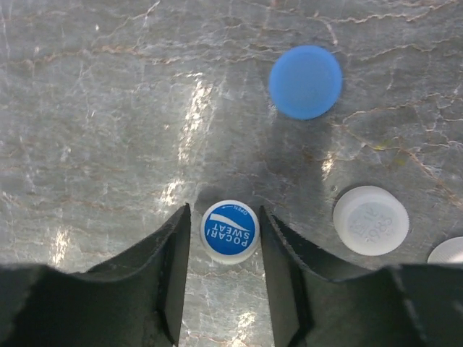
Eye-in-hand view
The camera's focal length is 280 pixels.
<question>Turn the picture a quarter turn counterclockwise: would the blue cap at (x=305, y=82) be above or below the blue-and-white Pocari Sweat cap at (x=230, y=231)?</question>
<answer>above</answer>
<question>Placing a thin print of this photo face up on a lightbox and looking down, which side would the blue cap at (x=305, y=82) appear on: left or right?</question>
<answer>right</answer>
<question>If this image were mirrored left-to-right, would the blue-and-white Pocari Sweat cap at (x=230, y=231) then be to the left or right of the white cap at (x=371, y=220)?</question>
<answer>right</answer>
<question>Cropping away the half of the image with the white cap at (x=371, y=220), which half would be kept, left or right?</question>
<answer>left</answer>
